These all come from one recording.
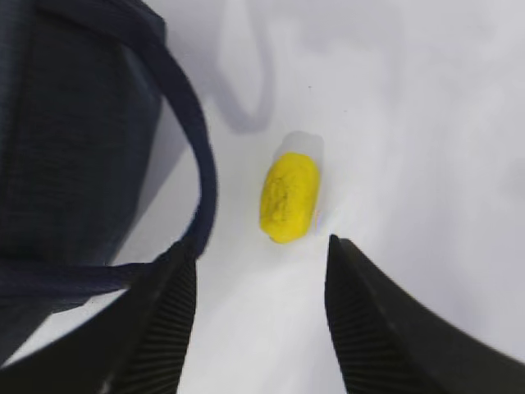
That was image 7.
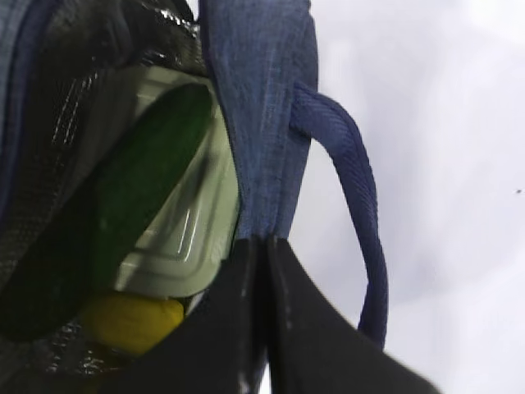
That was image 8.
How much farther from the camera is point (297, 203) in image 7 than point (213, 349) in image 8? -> 23.2 centimetres
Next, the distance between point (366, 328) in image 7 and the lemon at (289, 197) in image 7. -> 21.5 centimetres
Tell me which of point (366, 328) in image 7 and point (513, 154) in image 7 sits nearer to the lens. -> point (366, 328) in image 7
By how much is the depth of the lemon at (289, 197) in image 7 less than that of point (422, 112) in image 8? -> 6.2 centimetres
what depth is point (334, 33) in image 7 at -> 35.5 centimetres
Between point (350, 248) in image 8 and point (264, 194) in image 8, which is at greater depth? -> point (350, 248) in image 8
